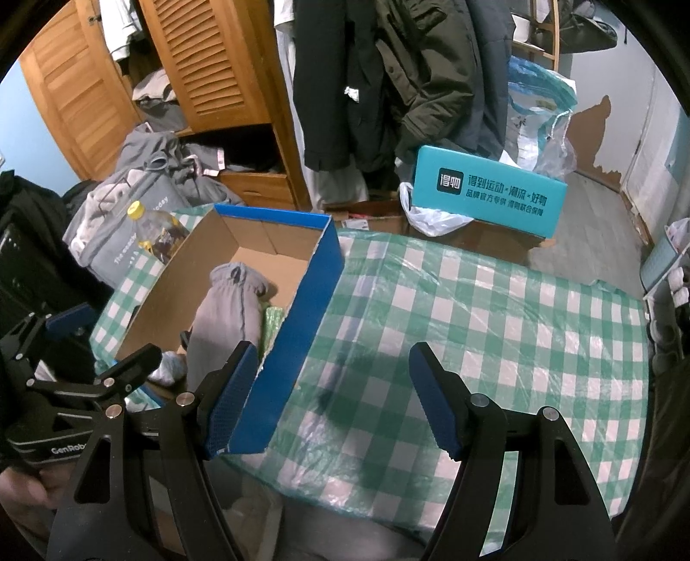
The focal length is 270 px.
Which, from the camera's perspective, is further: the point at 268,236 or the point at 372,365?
the point at 268,236

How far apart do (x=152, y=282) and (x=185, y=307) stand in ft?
0.663

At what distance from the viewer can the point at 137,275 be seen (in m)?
0.505

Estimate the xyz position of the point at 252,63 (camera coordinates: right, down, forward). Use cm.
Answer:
(-21.9, -57.4, 51.0)

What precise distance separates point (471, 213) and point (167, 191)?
2.517ft

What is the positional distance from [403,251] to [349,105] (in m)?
0.379

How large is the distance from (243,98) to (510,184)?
73.8 centimetres

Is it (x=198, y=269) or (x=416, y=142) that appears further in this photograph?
(x=416, y=142)

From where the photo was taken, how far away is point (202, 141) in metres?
0.928

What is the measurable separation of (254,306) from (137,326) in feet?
0.607

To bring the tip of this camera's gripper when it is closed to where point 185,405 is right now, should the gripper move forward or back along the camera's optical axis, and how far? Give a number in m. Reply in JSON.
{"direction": "back", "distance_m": 0.059}

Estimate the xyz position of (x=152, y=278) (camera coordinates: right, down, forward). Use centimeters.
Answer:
(-41.3, -0.2, 50.1)

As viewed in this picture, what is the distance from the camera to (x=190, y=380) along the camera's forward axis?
0.918 ft

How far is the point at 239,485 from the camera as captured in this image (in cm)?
37.2

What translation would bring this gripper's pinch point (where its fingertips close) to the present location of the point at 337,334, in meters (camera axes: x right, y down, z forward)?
(0.003, 0.038, 0.226)

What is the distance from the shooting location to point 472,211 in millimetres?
494

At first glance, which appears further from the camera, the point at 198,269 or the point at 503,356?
the point at 198,269

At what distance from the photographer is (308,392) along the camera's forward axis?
1.040 feet

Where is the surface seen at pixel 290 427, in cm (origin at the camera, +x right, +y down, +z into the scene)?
(-5.5, 18.7, 29.4)

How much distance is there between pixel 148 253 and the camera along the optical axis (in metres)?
0.536

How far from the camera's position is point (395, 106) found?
0.532m

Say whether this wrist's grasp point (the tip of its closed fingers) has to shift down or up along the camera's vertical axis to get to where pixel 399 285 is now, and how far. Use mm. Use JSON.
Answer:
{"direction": "up", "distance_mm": 26}

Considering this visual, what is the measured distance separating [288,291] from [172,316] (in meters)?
0.196

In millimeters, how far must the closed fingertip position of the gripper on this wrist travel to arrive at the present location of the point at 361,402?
210

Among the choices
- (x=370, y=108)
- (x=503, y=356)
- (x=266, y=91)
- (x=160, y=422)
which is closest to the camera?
(x=160, y=422)

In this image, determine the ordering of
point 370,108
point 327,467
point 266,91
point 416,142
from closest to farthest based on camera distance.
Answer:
1. point 327,467
2. point 416,142
3. point 370,108
4. point 266,91

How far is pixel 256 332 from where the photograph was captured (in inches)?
12.39
